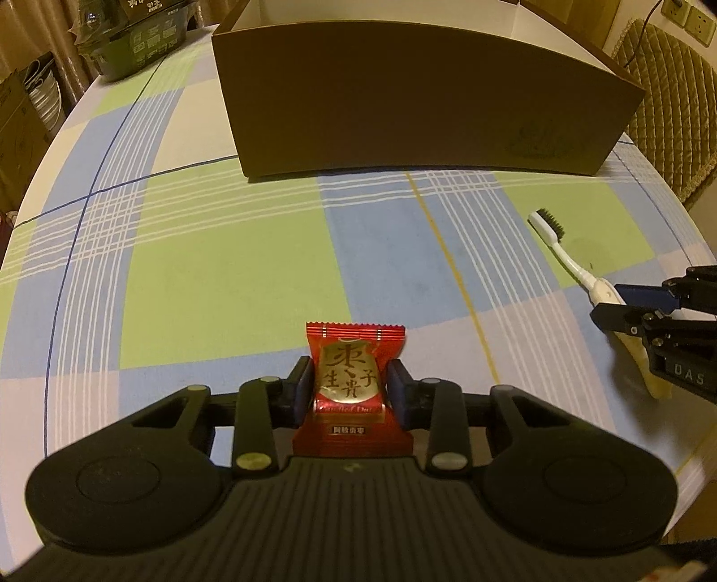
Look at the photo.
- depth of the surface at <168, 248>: 21.2cm
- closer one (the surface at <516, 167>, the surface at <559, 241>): the surface at <559, 241>
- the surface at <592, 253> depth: 22.0cm
